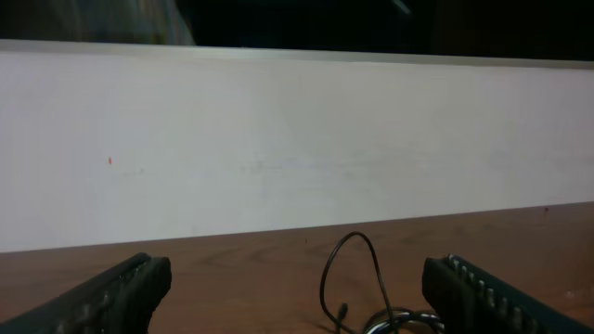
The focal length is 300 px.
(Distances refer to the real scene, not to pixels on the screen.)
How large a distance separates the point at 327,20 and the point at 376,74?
159mm

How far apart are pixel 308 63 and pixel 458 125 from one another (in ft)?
1.26

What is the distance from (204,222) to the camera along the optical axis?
2.037 feet

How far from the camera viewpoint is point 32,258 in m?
0.54

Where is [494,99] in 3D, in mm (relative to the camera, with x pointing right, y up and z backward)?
(465, 161, -713)

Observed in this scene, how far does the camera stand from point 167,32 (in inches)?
23.00

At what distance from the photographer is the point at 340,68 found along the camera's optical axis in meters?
0.62

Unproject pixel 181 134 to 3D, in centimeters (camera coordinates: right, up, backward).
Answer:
(-22.6, 6.4, -57.7)

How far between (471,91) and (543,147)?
27.7 cm

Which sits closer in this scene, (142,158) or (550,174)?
(142,158)

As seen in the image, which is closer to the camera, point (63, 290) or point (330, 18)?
point (63, 290)

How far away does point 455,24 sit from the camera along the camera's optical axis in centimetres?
71.7

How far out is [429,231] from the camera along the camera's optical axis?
654 millimetres

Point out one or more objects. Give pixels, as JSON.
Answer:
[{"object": "cables", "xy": [353, 269]}]

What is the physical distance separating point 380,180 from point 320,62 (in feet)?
0.95

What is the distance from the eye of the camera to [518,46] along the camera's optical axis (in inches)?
30.17

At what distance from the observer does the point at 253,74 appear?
0.58m

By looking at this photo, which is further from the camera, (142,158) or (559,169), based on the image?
(559,169)
